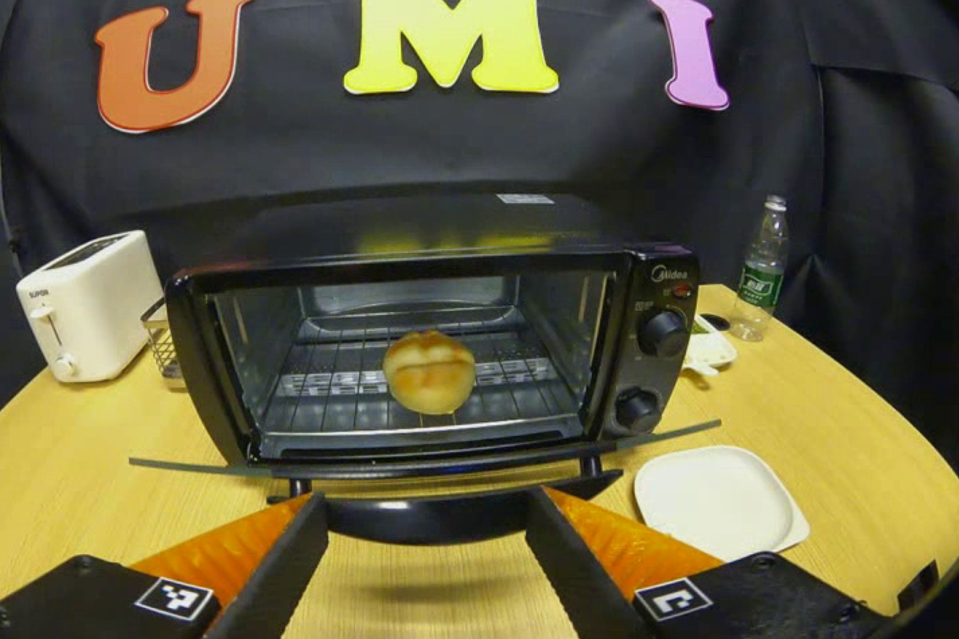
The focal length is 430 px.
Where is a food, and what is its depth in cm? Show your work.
Pixel: (431, 363)
Edge pixels: (385, 373), (474, 373)
Apparent span = 474 − 385 = 89 px
Real span ≈ 6.2 cm
Depth = focal length × real span / apparent span = 430 × 6.2 / 89 = 30.0 cm
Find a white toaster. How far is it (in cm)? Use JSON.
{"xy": [90, 296], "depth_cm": 36.4}
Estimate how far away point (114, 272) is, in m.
0.415
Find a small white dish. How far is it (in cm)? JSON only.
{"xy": [712, 494], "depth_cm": 24.5}
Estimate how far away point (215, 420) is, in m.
0.249
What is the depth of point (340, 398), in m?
0.328
